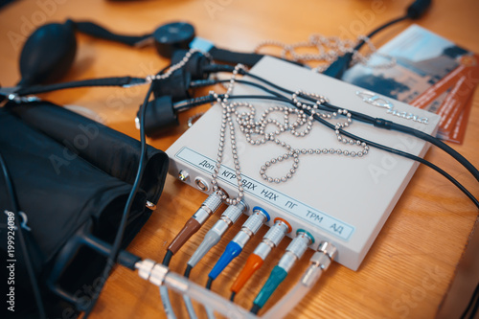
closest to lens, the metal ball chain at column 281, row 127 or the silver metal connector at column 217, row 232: the silver metal connector
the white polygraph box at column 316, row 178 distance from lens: 29.0 cm
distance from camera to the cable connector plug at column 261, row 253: 26.8 cm
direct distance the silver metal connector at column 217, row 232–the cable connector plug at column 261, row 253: 2.8 cm
